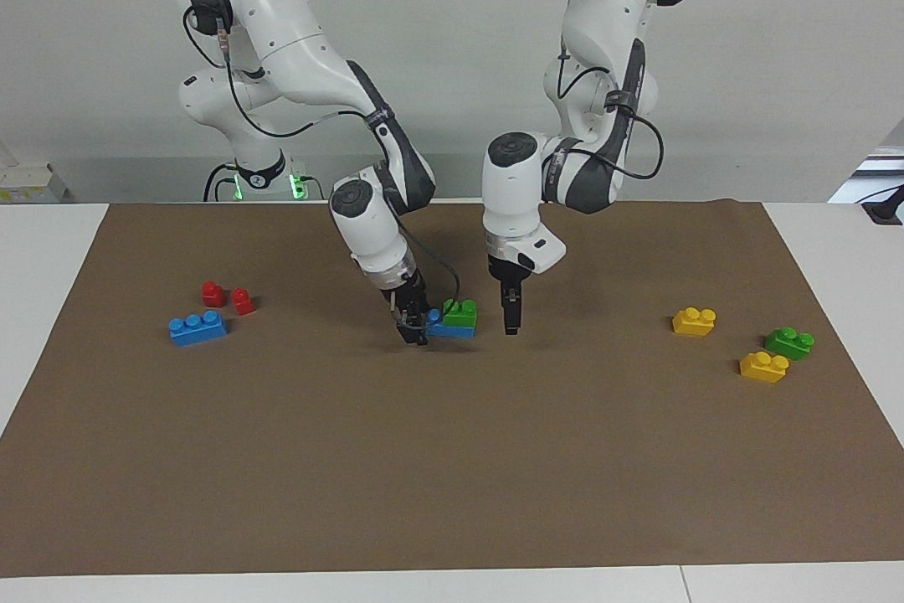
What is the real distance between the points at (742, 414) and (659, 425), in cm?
16.2
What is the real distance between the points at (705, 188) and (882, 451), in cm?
145.9
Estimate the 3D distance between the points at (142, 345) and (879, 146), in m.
2.580
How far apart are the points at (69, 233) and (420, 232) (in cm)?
79.4
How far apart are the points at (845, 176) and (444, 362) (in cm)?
211.1
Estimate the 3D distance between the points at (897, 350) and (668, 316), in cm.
45.7
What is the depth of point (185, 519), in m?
0.818
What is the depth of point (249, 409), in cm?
92.6
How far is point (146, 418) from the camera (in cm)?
91.6
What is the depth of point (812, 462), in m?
0.890
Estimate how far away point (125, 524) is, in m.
0.810
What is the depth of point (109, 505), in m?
0.828
